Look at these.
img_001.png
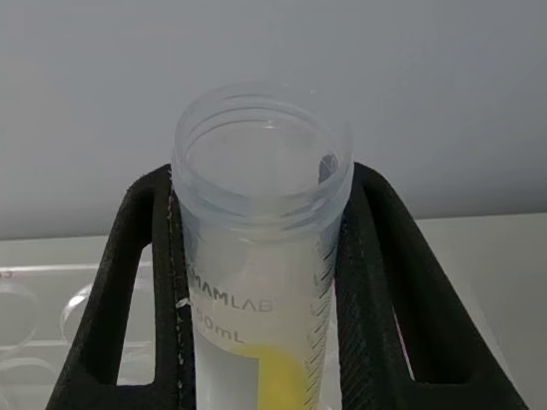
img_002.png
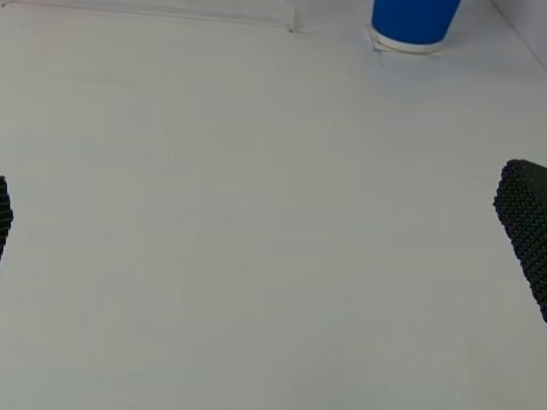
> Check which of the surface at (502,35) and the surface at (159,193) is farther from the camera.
surface at (502,35)
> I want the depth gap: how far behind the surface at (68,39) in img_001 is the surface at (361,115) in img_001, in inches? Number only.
1.6
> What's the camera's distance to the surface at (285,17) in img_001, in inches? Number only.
10.7
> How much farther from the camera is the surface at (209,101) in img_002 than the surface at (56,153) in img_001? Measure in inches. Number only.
4.9
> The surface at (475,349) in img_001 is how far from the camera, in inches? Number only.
4.7
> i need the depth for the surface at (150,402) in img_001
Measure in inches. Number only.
4.2
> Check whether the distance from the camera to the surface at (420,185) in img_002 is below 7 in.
no
